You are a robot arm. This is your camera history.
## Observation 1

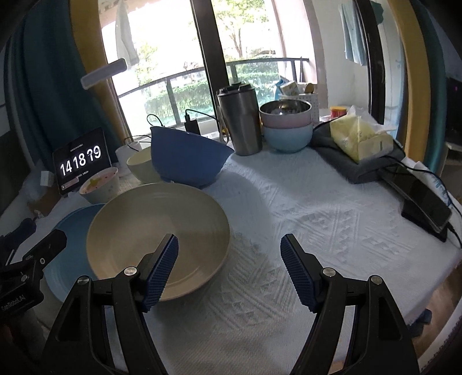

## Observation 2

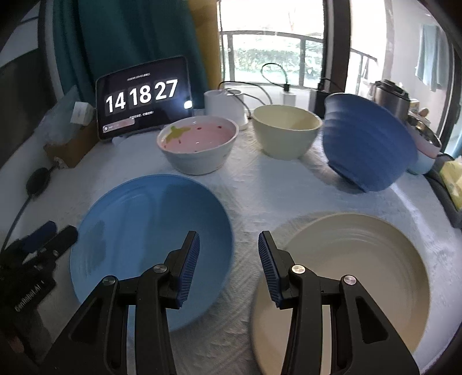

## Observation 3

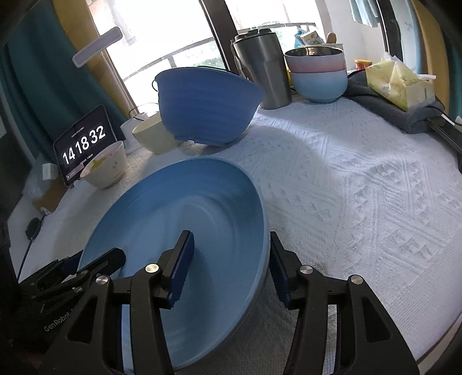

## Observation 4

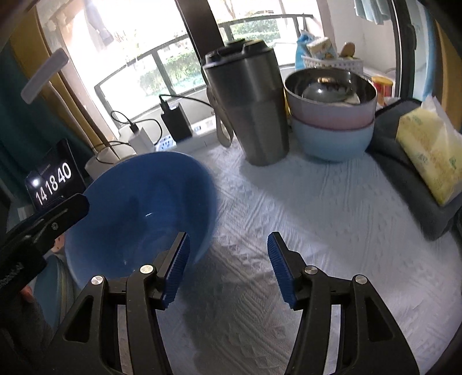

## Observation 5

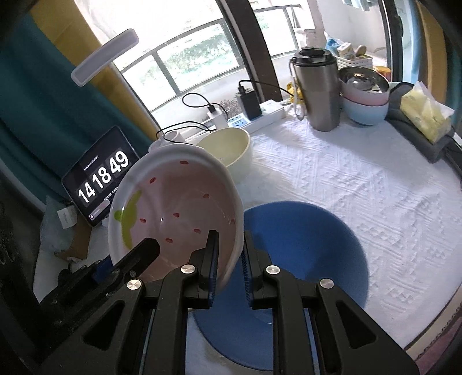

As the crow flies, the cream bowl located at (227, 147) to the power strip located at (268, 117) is 13.3 centimetres.
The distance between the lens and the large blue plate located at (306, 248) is 16.8 centimetres.
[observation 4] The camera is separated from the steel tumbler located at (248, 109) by 18.5 centimetres.
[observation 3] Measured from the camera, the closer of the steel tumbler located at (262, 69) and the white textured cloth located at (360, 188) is the white textured cloth.
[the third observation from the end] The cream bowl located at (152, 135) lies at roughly 28.5 centimetres from the camera.
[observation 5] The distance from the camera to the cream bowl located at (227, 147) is 35.2 centimetres.
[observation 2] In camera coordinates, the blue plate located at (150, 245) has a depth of 17.5 centimetres.
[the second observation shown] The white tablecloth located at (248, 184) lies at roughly 24.4 centimetres from the camera.
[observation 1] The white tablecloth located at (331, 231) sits 18.9 centimetres from the camera.
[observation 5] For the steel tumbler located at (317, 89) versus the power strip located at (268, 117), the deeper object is the power strip.
